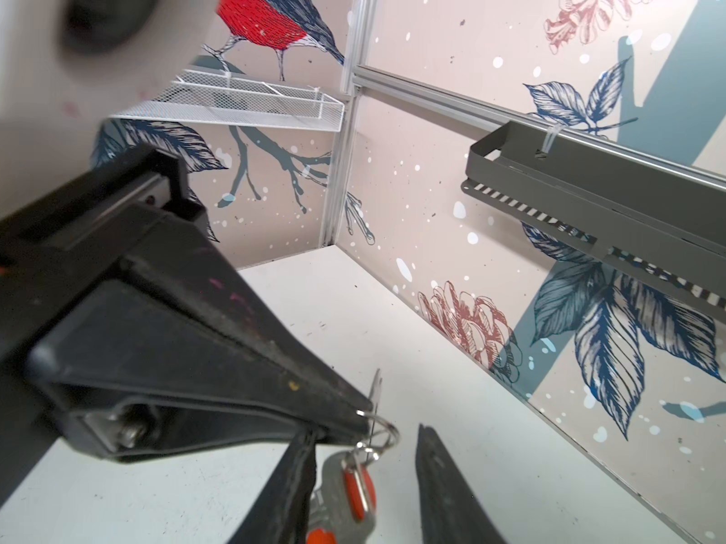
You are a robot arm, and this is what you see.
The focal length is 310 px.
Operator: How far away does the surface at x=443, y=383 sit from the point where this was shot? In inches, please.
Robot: 22.9 in
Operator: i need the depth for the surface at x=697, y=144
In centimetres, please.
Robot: 38.4 cm
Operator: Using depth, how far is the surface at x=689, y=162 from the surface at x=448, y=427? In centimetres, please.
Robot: 48.7 cm
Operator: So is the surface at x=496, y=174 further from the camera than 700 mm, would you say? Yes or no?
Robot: no
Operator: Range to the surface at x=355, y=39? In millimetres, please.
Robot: 677 mm
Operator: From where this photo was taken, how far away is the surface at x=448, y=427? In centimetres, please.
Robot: 51.2 cm
